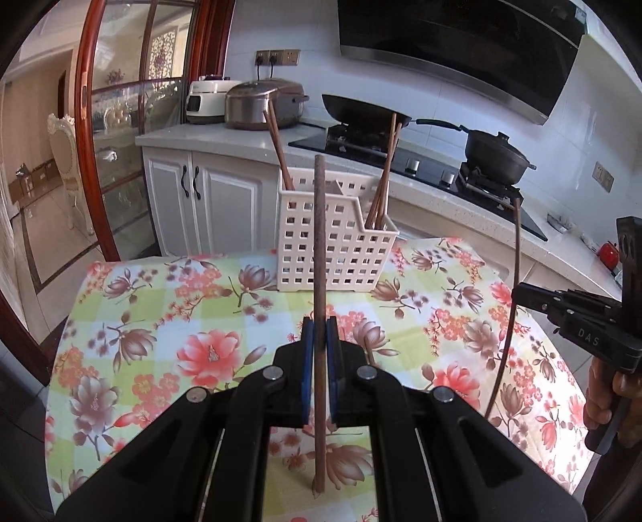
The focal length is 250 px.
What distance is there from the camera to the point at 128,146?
853 mm

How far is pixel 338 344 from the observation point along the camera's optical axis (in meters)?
0.09

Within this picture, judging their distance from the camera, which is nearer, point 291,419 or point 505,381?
point 291,419

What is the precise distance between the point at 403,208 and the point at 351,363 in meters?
0.53

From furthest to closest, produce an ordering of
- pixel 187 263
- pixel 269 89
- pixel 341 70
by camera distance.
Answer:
pixel 341 70, pixel 269 89, pixel 187 263

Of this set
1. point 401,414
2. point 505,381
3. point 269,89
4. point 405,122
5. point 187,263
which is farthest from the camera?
point 269,89

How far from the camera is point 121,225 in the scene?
100.4 centimetres

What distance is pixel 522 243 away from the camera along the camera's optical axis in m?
0.44

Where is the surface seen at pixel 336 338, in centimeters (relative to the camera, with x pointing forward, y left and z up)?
(9.9, -0.7, -3.1)

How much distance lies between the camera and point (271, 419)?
0.07 m

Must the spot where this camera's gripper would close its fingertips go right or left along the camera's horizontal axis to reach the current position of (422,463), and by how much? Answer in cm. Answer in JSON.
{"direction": "right", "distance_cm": 2.5}

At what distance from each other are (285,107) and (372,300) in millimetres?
836

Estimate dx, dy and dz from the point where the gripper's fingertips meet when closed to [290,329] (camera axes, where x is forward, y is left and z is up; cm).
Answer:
(15.6, 3.5, -4.3)

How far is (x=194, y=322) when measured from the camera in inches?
10.54

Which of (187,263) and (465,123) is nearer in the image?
(187,263)

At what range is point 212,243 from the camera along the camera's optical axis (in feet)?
3.05

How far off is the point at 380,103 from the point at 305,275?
960 millimetres

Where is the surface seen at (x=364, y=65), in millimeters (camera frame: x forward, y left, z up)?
(810, -197, 872)

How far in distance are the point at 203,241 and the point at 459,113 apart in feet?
3.99

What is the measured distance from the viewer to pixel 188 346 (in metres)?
0.24

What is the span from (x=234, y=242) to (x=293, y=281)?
628 millimetres

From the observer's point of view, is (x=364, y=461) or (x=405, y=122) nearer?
(x=364, y=461)

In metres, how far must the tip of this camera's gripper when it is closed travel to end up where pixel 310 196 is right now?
0.15

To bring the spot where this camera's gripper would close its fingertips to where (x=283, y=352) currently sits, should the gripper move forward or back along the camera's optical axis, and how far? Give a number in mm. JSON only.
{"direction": "back", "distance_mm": 36}

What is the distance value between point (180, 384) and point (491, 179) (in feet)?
2.85

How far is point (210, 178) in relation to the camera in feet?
2.45

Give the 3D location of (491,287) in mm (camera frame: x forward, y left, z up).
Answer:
(414, -349, -47)
